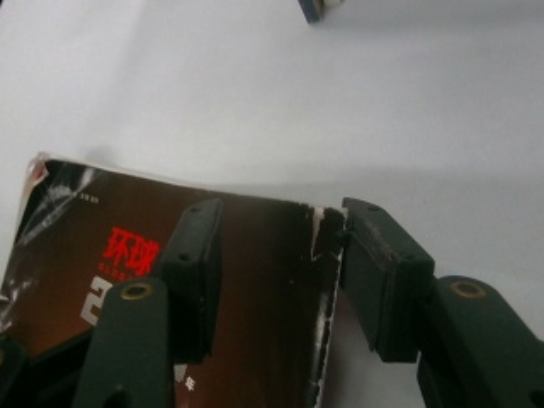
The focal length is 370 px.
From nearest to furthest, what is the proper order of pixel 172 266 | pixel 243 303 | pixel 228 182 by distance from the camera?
1. pixel 172 266
2. pixel 243 303
3. pixel 228 182

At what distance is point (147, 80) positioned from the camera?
0.229 meters

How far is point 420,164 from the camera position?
13.3 cm

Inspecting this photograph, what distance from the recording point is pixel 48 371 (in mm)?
59

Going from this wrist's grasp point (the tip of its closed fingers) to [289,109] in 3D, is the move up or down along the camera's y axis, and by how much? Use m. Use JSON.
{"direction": "up", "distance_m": 0.049}

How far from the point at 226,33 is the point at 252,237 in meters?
0.137

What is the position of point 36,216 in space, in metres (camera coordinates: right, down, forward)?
(-0.142, 0.008, 0.213)

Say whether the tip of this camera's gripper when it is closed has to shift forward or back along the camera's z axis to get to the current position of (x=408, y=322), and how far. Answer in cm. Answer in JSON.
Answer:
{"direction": "back", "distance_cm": 3.8}

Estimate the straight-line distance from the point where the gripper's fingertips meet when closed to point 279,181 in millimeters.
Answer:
49

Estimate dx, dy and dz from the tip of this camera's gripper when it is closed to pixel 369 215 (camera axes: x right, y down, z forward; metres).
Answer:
(0.022, -0.004, -0.022)

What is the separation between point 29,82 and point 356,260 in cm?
35.5

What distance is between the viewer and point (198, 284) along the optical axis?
0.071 metres

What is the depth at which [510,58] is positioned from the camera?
12.9cm

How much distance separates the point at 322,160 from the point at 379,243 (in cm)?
7.8

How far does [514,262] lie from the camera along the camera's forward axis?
0.112m

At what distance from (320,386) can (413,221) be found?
0.063 m

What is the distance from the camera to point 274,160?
0.163 meters

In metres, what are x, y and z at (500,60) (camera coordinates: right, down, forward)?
(0.077, -0.049, 0.130)

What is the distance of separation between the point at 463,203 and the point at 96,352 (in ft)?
0.374

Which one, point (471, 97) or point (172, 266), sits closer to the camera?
point (172, 266)

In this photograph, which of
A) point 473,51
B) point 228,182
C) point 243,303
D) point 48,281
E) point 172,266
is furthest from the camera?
point 48,281

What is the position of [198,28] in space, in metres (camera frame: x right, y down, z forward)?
(-0.045, -0.106, 0.219)

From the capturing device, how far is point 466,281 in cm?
7.4

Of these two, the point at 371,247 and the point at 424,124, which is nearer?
the point at 371,247

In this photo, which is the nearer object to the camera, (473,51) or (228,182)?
(473,51)

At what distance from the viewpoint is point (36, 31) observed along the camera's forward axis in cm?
34.8
